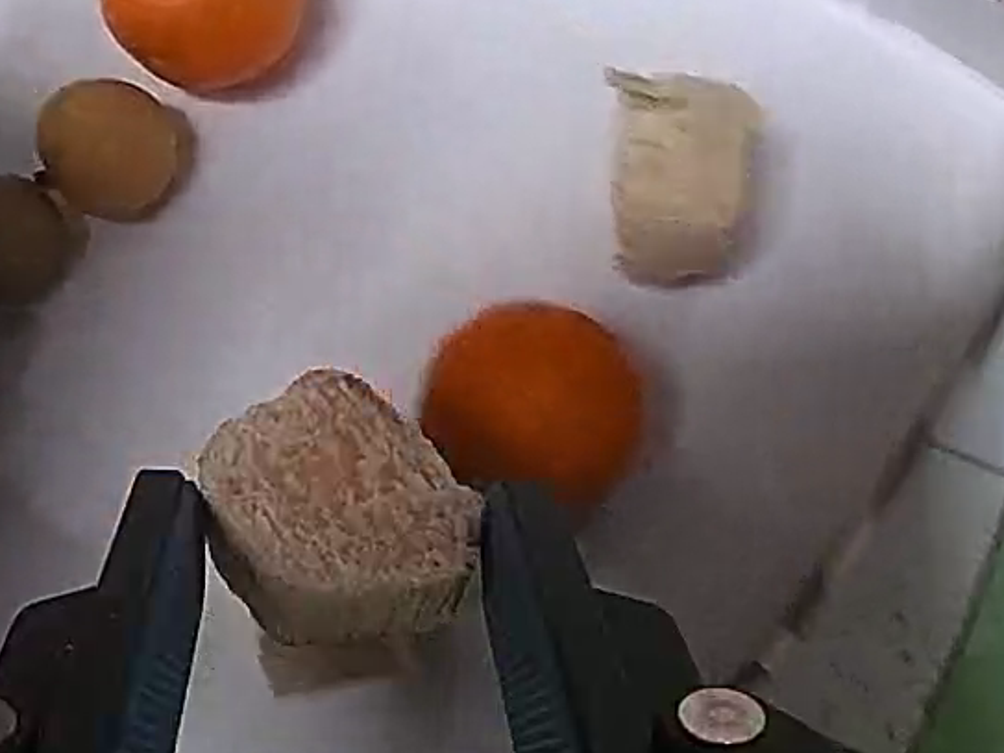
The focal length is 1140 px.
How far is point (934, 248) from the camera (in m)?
0.160
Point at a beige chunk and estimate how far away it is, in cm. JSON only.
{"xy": [688, 135], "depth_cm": 15.2}
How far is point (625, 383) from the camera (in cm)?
14.8
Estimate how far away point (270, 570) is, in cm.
11.2
